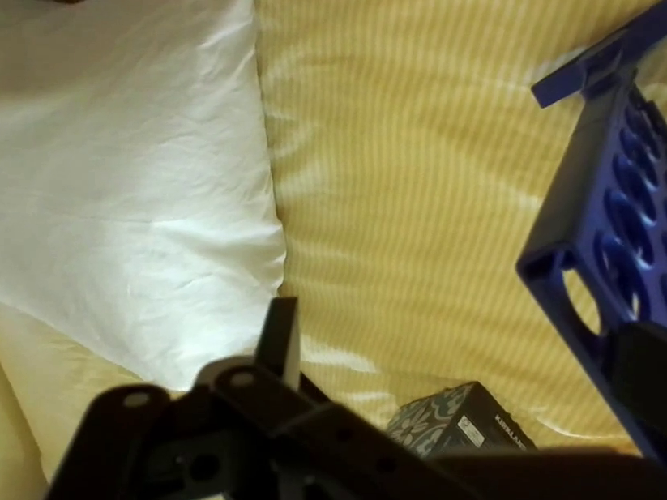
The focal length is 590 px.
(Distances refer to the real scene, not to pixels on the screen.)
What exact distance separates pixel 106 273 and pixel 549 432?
1.257ft

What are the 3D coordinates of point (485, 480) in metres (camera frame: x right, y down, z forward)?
(0.023, 0.035, 0.090)

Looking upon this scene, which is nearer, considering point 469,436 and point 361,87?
point 361,87

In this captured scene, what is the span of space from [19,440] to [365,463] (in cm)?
161.4

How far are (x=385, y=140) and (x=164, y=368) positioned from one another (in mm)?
271

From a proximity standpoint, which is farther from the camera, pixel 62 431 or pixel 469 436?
pixel 62 431

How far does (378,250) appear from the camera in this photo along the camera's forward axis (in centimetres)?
50.2

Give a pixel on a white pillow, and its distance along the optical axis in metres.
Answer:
[72, 165], 0.419 metres

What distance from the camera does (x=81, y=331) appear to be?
0.52 m

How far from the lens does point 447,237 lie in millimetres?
454

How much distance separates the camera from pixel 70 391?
114.1 cm

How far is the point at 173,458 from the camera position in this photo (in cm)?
11.2

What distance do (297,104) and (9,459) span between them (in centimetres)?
136.1

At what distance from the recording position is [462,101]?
1.282ft

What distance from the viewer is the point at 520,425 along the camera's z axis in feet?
1.69

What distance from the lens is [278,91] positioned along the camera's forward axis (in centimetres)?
47.3

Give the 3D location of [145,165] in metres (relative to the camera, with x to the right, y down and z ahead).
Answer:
(-0.132, -0.060, 0.423)

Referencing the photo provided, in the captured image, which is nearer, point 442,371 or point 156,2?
point 156,2
